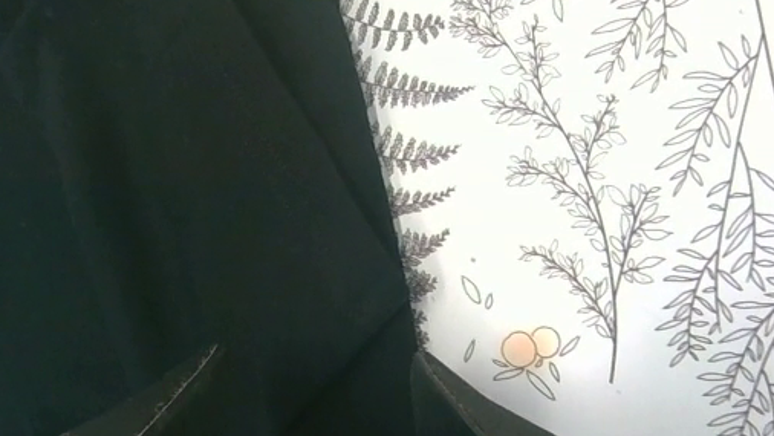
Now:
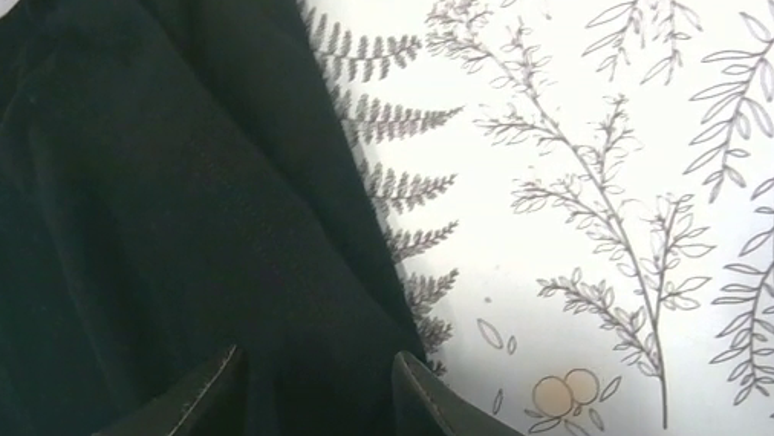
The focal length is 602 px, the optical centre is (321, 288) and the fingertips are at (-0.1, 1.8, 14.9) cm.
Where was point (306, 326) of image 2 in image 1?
[308, 261]
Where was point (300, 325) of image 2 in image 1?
[303, 259]
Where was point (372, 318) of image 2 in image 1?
[374, 261]
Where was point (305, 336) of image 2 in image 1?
[305, 270]
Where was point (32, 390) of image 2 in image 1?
out of view
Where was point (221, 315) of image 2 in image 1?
[223, 244]
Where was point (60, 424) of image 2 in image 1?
[26, 343]
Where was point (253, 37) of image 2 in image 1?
out of view
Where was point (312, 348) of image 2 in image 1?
[311, 281]
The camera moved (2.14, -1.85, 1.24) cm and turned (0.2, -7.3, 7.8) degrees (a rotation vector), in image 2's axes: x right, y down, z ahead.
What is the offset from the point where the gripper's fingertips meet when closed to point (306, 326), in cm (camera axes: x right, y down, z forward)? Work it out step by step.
Match in image 1: (308, 261)
Lens distortion: small
Without the rotation = (308, 261) rotated by (-0.2, 7.3, -7.8) degrees = (381, 260)
Disparity in x = 381 - 306 = 75 px
Pixels from centre = 381 - 321 = 60 px
Depth = (focal length × move right - pixels from centre × move ahead) / disparity = (602 × 2.14 - 60 × 1.24) / 75 = (1288.28 - 74.4) / 75 = 1213.88 / 75 = 16.2 cm
Right of the camera = (x - centre x) × depth / focal length = (306 - 321) × 16.2 / 602 = -0.4 cm
Down from the camera = (y - centre y) × depth / focal length = (326 - 288) × 16.2 / 602 = 1.0 cm
Offset = (right, down, depth) - fingertips = (-0.4, 1.0, 16.2) - (-0.1, 1.8, 14.9) = (-0.3, -0.8, 1.3) cm
Between the fingers? maybe
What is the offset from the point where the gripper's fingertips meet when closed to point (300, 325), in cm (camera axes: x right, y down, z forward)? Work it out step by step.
Match in image 1: (303, 259)
Lens distortion: small
Without the rotation = (303, 259) rotated by (-0.2, 7.3, -7.8) degrees = (376, 258)
Disparity in x = 376 - 300 = 76 px
Pixels from centre = 376 - 321 = 55 px
Depth = (focal length × move right - pixels from centre × move ahead) / disparity = (602 × 2.14 - 55 × 1.24) / 76 = (1288.28 - 68.2) / 76 = 1220.08 / 76 = 16.1 cm
Right of the camera = (x - centre x) × depth / focal length = (300 - 321) × 16.1 / 602 = -0.6 cm
Down from the camera = (y - centre y) × depth / focal length = (325 - 288) × 16.1 / 602 = 1.0 cm
Offset = (right, down, depth) - fingertips = (-0.6, 1.0, 16.1) - (-0.1, 1.8, 14.9) = (-0.5, -0.8, 1.2) cm
Between the fingers? maybe
